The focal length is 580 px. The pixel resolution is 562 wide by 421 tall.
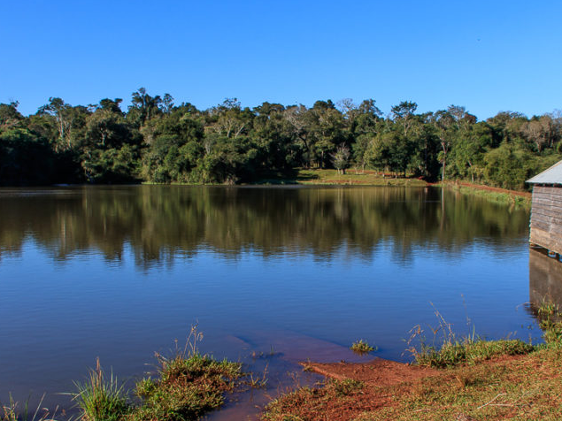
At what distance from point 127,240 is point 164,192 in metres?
45.4

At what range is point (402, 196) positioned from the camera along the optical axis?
6334 cm

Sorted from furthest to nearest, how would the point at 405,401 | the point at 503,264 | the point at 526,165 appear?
the point at 526,165, the point at 503,264, the point at 405,401

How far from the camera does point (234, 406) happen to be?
8.32 metres

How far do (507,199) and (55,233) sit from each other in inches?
1549

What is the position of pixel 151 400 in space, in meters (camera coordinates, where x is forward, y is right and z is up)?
(8.34, -1.85, -2.73)

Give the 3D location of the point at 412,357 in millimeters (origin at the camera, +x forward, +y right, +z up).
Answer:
(10427, 2424, -2708)

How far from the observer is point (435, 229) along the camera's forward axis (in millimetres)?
32360

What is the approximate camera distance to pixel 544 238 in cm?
2173

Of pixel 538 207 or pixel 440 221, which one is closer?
pixel 538 207

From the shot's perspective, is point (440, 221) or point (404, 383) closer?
point (404, 383)

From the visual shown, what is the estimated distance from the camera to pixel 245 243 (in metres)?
26.5

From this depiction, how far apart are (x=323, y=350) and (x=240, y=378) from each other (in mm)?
2150

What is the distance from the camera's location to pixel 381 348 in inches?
439

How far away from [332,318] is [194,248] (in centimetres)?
1262

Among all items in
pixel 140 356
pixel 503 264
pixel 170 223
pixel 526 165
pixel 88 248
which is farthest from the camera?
pixel 526 165

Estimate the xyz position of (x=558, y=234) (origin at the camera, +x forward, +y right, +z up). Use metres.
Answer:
(20.02, 9.84, -0.87)

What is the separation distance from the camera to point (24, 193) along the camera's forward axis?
67544mm

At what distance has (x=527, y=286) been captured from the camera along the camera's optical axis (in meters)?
16.9

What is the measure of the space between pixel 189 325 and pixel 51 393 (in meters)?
4.34

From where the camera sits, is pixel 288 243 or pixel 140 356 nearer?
pixel 140 356

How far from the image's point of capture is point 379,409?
7390 mm

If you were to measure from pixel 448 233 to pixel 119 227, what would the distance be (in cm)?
1809
